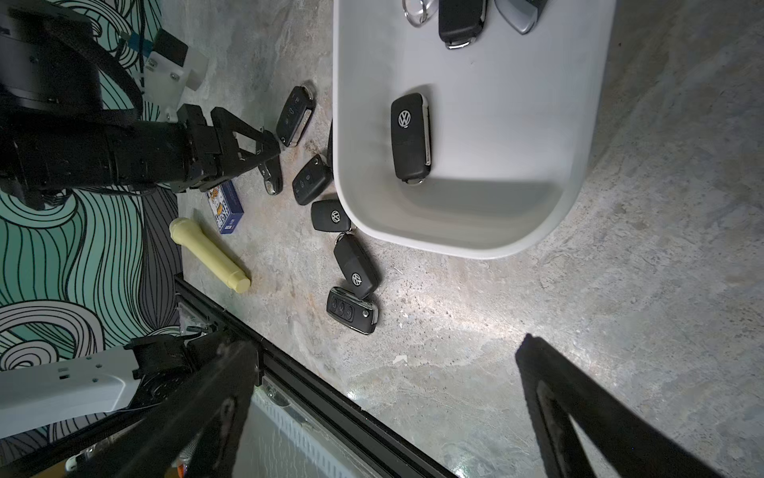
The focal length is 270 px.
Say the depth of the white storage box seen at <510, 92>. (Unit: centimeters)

Approximately 19.3 cm

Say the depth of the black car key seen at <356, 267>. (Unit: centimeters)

Approximately 28.1 cm

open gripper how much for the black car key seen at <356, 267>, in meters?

Approximately 0.034 m

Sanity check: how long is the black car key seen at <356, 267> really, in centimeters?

Approximately 6.7 cm

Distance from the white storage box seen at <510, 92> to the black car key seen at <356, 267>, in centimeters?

Approximately 19.5 cm

